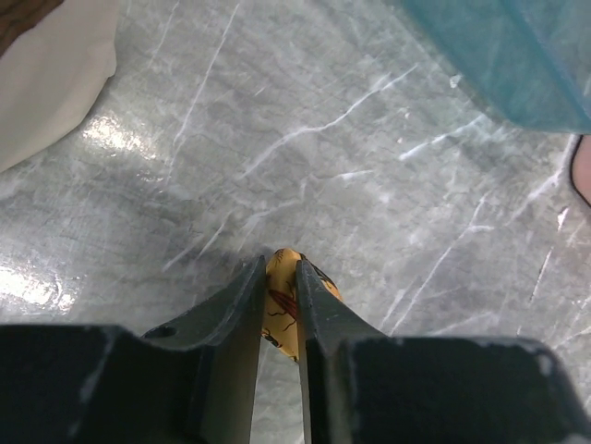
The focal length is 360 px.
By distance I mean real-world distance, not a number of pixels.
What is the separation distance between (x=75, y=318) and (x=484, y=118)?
273 mm

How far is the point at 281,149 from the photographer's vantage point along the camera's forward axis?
185mm

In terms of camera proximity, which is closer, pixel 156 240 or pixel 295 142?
pixel 156 240

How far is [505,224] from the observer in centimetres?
27.8

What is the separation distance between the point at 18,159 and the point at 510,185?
0.995ft

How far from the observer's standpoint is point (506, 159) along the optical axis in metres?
0.269

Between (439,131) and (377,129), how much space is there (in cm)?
5.1

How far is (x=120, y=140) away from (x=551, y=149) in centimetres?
32.1

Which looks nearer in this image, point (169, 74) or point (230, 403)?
point (230, 403)

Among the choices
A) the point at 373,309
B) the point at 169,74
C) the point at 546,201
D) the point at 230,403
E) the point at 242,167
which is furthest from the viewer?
the point at 546,201

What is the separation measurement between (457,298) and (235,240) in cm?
17.7

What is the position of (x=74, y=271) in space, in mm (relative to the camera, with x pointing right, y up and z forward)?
(-92, -20, 150)

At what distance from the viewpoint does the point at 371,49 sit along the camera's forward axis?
203 mm

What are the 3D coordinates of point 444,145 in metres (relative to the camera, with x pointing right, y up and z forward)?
(0.100, 0.052, 0.238)

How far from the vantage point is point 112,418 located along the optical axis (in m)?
0.033

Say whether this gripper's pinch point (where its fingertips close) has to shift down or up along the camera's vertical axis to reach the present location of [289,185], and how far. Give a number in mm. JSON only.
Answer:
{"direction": "up", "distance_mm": 38}

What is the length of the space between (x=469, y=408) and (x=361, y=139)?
0.623 ft

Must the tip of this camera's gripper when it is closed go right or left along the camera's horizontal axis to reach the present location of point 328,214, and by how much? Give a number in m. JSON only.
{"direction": "right", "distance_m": 0.025}

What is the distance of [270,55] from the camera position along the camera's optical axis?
0.176 meters

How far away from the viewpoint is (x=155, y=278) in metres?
0.165

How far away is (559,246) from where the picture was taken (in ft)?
1.046

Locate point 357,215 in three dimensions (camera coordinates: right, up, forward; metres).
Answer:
(0.037, 0.005, 0.213)

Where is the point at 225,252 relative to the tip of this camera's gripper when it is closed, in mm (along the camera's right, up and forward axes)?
(-28, 4, 29)

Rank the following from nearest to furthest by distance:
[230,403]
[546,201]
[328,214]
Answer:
1. [230,403]
2. [328,214]
3. [546,201]

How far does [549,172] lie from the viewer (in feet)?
0.978

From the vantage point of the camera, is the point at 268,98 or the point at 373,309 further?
the point at 373,309

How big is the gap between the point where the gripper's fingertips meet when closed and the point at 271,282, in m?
0.009
